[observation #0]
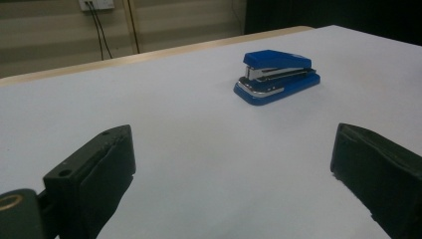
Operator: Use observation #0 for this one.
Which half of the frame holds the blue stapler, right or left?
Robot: Right.
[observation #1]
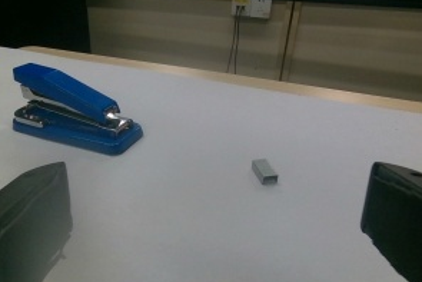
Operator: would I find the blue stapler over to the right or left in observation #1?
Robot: Left.
